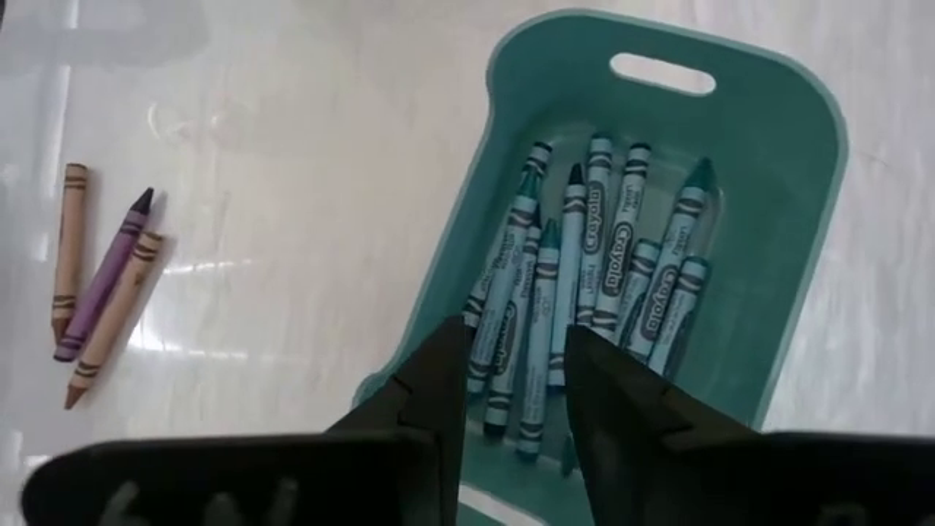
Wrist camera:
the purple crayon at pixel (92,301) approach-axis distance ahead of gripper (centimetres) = 11.0
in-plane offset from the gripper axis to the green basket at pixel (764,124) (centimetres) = right 8.2; up 4.6
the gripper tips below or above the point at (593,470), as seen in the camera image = above
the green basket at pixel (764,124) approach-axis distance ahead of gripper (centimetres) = 5.7
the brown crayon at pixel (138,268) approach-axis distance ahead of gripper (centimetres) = 11.4
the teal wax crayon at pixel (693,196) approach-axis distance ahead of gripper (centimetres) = 8.2
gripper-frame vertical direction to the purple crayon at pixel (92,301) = down
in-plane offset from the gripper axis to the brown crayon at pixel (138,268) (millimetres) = left 173; down 25
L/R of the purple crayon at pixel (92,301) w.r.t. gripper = left
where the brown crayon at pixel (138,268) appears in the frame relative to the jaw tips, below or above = above
